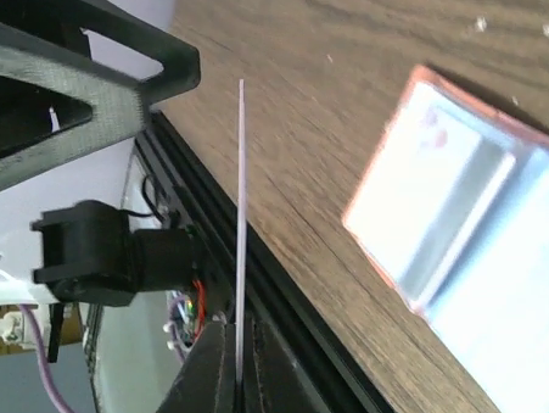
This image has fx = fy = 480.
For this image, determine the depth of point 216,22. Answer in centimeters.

47.3

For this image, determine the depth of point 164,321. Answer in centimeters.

58.0

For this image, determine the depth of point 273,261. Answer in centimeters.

37.9

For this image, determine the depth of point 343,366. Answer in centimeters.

30.9

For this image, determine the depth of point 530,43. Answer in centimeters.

20.6

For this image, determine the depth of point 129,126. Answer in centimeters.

14.4

